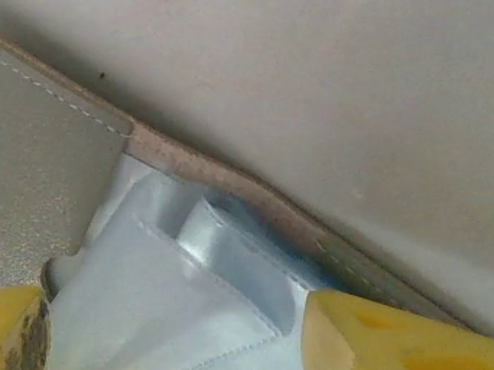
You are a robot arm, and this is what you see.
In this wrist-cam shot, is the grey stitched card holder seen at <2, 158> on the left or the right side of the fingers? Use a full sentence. Relative to the end effector, the grey stitched card holder seen at <2, 158> falls on the left.
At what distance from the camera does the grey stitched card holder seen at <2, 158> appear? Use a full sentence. The picture puts the grey stitched card holder seen at <2, 158> at a depth of 0.133 meters.
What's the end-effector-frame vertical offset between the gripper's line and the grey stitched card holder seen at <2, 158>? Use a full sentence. Seen from the wrist camera, the grey stitched card holder seen at <2, 158> sits off the gripper axis vertically, at 0.003 meters up.
